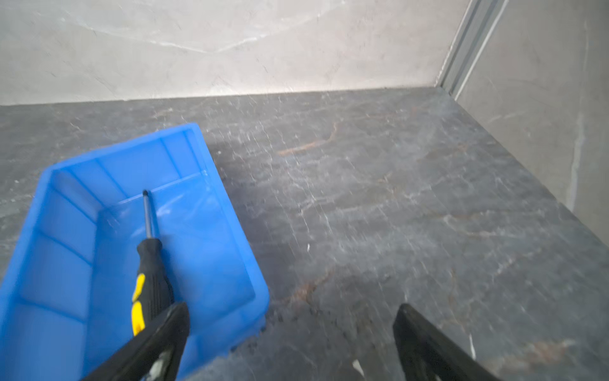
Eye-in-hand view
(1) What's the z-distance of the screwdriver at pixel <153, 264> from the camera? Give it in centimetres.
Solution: 16.7 centimetres
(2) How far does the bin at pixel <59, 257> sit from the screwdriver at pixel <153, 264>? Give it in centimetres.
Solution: 6.3 centimetres
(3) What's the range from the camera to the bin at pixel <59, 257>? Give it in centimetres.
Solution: 15.5 centimetres
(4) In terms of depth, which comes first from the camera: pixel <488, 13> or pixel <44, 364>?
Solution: Pixel <44, 364>
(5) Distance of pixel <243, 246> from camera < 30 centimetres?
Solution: Yes
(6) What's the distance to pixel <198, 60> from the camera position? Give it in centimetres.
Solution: 38.5 centimetres
